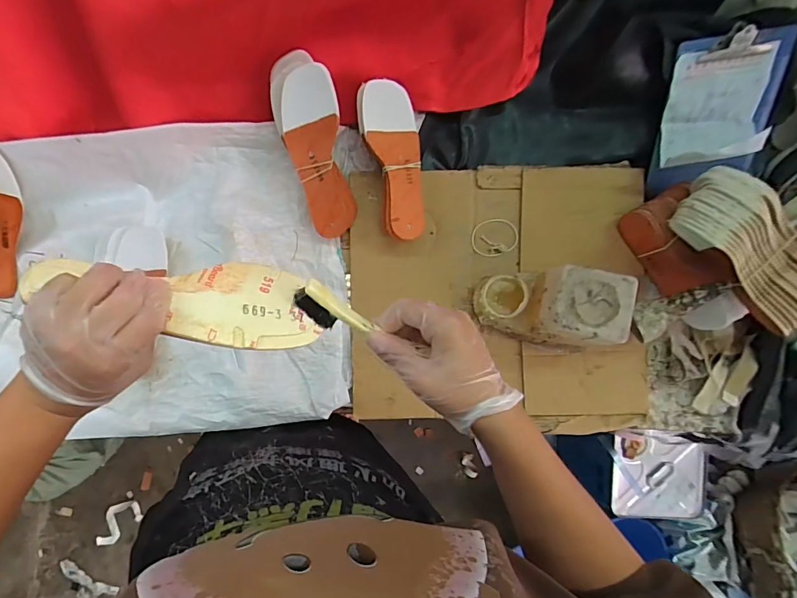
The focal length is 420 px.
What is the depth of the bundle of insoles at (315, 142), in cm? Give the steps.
Edge pixels: (295, 50), (332, 238)
Real size: about 30.2 cm
Size in the image = sqrt((332 - 295)^2 + (238 - 50)^2) = 192 px
Depth = focal length * real size / size in the image = 420 * 30.2 / 192 = 66.1 cm
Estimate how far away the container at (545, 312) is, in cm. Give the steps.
Edge pixels: (472, 300), (634, 310)
Real size: about 25.8 cm
Size in the image = sqrt((634 - 472)^2 + (310 - 300)^2) = 162 px
Depth = focal length * real size / size in the image = 420 * 25.8 / 162 = 66.9 cm
